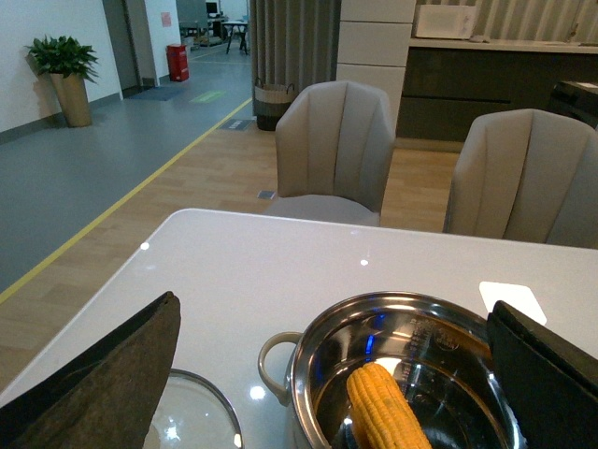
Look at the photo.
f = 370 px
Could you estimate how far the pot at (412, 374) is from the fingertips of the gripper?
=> about 14 inches
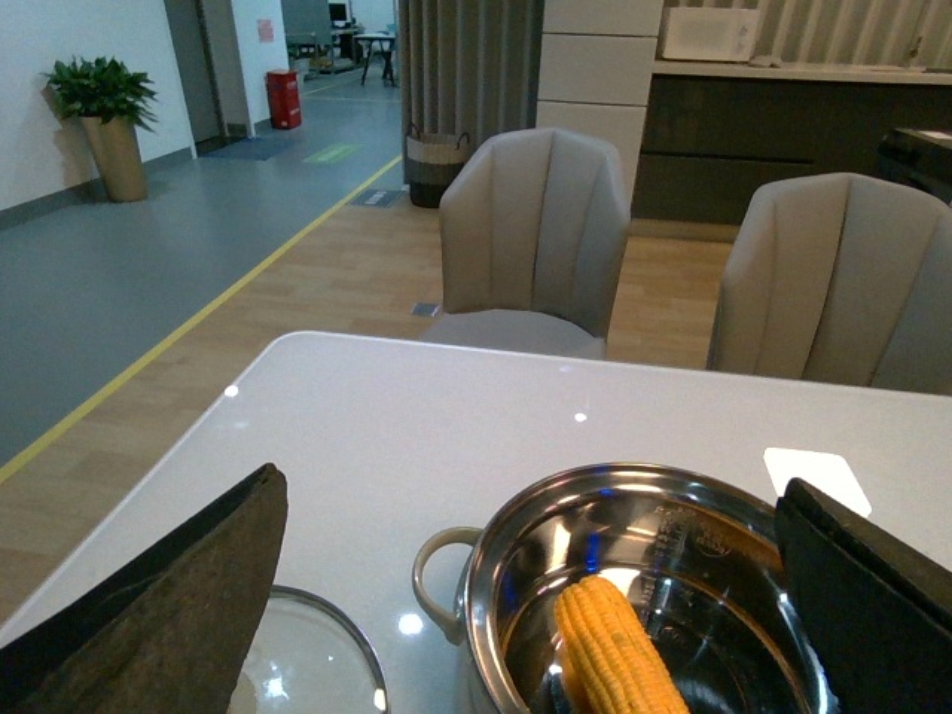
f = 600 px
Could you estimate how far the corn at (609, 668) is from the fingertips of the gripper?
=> about 11 inches
